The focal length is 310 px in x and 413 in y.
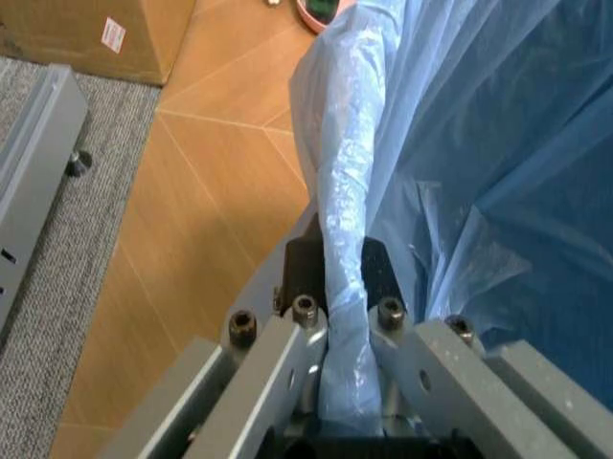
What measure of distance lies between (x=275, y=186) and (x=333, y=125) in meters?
0.442

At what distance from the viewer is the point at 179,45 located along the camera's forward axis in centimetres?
61.2

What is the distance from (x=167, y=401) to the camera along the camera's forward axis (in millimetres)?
68

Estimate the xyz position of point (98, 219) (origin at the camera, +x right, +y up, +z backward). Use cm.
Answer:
(-31.3, 1.3, -47.0)

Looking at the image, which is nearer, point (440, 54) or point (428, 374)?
point (428, 374)

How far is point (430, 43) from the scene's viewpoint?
0.159 metres

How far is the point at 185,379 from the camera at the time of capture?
0.072 meters

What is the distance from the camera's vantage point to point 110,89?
0.571m

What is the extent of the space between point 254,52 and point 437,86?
0.536 meters

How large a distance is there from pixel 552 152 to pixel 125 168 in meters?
0.552

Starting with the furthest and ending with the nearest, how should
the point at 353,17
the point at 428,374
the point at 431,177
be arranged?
the point at 431,177
the point at 353,17
the point at 428,374

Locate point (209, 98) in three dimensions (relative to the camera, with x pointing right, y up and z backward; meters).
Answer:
(-0.178, 0.187, -0.583)

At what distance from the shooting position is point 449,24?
16.2 centimetres

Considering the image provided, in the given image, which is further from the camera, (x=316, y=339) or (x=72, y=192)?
(x=72, y=192)

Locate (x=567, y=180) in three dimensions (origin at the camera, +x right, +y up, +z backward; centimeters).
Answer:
(17.3, 2.5, -20.2)

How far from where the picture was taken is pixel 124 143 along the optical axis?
0.529 metres

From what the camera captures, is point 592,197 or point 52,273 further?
point 52,273

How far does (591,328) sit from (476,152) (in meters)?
0.114

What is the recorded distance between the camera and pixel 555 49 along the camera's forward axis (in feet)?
0.581

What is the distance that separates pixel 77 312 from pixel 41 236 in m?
0.112

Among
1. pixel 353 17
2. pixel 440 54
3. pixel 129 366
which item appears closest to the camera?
pixel 353 17

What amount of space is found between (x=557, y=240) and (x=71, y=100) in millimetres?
606

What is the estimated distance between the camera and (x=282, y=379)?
0.074 m
